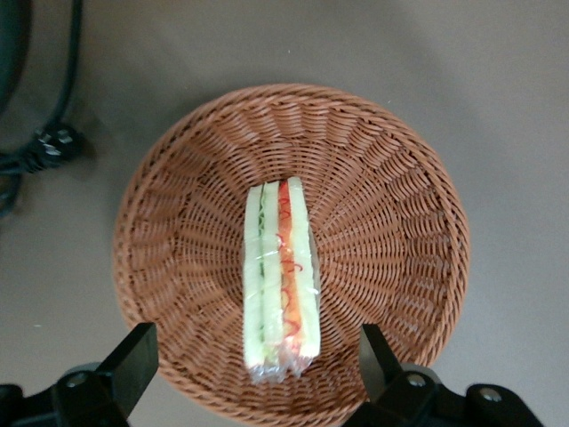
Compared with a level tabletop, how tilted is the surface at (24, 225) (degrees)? Approximately 0°.
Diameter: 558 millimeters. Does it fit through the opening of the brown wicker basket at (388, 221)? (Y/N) N.
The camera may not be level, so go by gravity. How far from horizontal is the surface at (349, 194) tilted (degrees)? Approximately 7°.
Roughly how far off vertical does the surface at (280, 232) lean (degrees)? Approximately 43°.
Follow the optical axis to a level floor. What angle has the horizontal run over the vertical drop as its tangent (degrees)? Approximately 7°.
